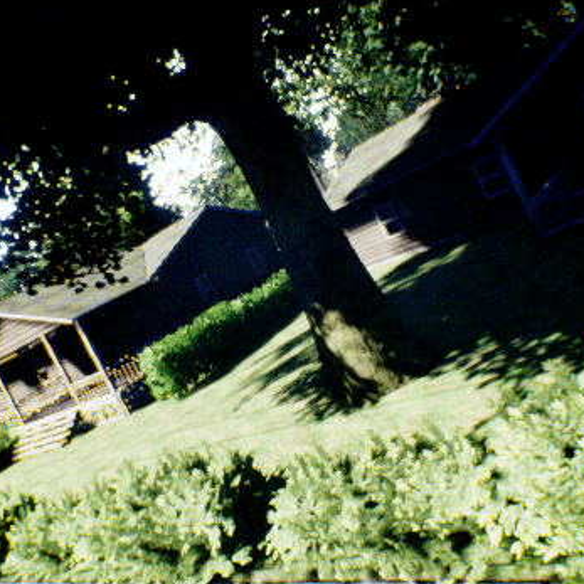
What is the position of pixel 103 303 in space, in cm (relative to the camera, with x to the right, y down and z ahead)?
(-766, 44, 2130)

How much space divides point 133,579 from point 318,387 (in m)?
6.36

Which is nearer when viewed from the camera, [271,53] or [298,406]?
[271,53]

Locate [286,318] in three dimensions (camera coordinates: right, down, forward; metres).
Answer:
(-0.31, 1.19, 25.17)

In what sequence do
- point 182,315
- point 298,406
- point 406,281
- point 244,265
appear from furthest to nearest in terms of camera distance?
point 244,265 → point 182,315 → point 406,281 → point 298,406

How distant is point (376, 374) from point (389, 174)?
46.3 ft

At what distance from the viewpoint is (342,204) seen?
24.8 m

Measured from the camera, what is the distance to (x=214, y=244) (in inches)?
1135

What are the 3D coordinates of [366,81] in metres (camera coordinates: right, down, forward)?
(5.21, -15.16, 38.38)

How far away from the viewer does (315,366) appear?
1562cm

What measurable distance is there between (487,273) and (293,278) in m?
7.40

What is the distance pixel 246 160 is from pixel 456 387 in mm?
6017

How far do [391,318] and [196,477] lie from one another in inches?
206

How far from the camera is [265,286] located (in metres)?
25.8

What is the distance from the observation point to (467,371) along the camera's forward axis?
10.5 m

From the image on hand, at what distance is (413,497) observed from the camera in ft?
19.8

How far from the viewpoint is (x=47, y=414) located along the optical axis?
2563 centimetres

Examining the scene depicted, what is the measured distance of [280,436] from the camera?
1182cm

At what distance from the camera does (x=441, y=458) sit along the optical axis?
623 cm

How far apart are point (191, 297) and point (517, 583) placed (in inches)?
872

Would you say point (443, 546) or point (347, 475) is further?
point (347, 475)

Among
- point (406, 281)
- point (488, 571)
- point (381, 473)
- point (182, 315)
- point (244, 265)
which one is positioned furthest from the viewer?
point (244, 265)

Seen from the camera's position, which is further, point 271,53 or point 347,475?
point 271,53
